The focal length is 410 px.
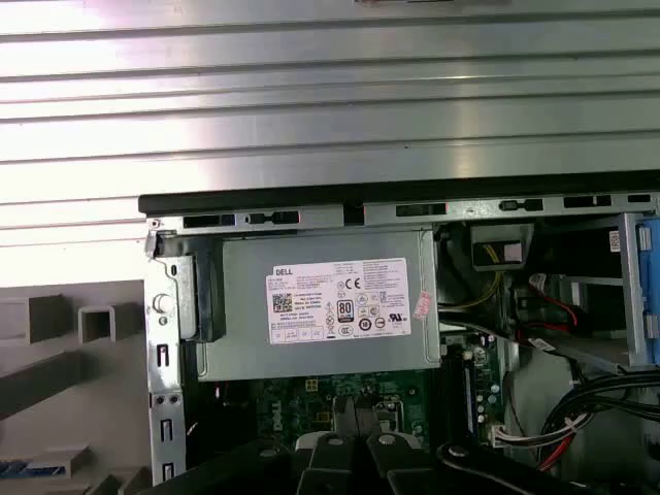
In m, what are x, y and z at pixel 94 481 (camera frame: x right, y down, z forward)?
(-0.212, 0.206, 0.365)

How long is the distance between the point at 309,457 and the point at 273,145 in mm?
317

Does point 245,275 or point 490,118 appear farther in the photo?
point 490,118

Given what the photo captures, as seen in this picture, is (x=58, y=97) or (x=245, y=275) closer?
(x=245, y=275)

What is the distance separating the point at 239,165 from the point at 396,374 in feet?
0.785

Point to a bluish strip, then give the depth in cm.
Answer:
[31,471], 34.2 cm

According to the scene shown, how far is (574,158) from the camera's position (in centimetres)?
39.0

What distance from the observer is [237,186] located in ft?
1.250

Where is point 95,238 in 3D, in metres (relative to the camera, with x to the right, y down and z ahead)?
(-0.217, -0.013, 0.377)

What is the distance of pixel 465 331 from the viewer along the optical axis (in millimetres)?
368

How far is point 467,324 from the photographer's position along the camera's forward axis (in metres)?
0.363

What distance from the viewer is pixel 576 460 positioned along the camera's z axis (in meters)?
0.378

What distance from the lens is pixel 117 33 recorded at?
383mm

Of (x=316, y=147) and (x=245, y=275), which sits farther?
(x=316, y=147)

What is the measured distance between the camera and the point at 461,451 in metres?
0.110

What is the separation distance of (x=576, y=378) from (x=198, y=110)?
40.5 cm

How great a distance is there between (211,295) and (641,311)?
0.234 metres

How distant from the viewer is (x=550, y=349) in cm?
29.3
